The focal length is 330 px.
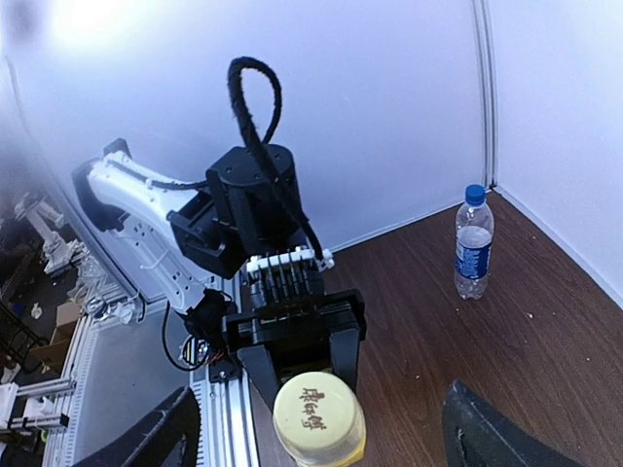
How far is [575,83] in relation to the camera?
0.422 m

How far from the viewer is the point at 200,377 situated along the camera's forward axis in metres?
0.590

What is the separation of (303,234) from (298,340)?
85 millimetres

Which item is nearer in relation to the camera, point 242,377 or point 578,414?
point 578,414

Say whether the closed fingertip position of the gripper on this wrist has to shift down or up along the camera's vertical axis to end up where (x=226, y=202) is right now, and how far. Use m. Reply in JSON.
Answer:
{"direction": "up", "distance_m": 0.077}

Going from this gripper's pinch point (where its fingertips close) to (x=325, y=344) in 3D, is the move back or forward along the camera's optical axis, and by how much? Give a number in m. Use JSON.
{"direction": "forward", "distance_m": 0.130}

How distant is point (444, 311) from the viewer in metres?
0.569

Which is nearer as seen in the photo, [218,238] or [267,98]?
[218,238]

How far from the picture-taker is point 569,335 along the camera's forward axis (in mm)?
439

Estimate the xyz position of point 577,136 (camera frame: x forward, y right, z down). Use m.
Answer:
(0.470, 0.494, -0.179)

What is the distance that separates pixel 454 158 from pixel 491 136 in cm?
12.0

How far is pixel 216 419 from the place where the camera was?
511 millimetres

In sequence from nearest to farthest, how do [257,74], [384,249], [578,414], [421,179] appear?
[578,414] → [257,74] → [384,249] → [421,179]

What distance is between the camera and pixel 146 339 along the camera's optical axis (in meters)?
0.704

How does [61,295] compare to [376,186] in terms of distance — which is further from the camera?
[61,295]

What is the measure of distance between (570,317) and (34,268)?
179.38 inches

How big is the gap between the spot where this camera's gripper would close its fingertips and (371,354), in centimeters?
49.2

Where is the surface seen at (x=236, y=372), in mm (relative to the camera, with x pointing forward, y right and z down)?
(578, -152, 267)

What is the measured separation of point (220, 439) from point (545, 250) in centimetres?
74.0

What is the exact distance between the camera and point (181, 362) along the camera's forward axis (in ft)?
2.068

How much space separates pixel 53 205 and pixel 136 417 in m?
0.941

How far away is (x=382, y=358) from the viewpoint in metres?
0.535

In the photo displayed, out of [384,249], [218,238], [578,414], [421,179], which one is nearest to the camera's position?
[218,238]

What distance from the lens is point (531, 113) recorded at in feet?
1.899

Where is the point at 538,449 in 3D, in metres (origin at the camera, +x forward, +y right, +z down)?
(0.051, 0.050, 0.048)

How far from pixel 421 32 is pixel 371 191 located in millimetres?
384

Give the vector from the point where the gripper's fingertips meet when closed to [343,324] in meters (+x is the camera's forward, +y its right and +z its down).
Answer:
(0.119, 0.016, 0.006)
